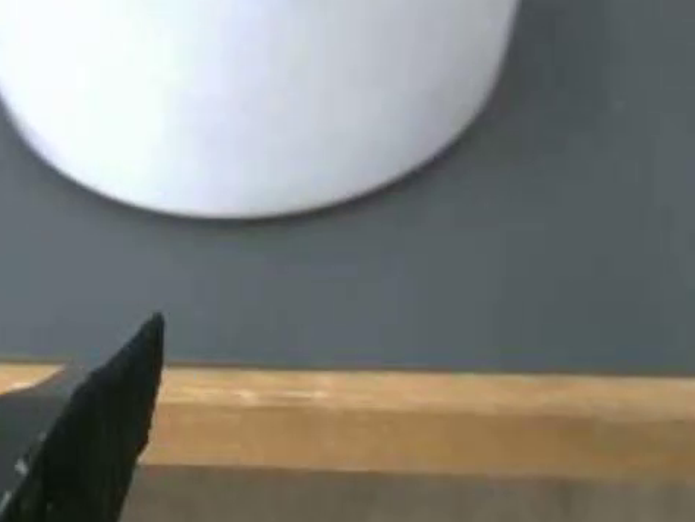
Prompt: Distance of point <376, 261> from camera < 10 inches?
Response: yes

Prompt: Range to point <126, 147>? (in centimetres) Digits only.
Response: 20.1

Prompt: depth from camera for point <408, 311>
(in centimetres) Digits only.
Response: 20.1

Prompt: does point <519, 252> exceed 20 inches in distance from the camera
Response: no

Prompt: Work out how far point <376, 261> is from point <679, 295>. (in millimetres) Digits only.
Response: 89

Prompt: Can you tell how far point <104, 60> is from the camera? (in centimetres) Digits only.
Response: 18.2

